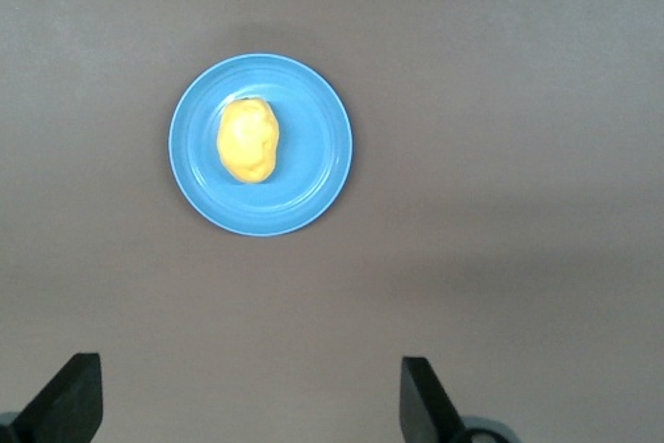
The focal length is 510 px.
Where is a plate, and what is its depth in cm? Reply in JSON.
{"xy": [305, 183], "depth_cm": 57.7}
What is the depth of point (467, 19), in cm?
55.5
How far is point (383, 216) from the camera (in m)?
0.590
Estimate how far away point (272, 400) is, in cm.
62.6
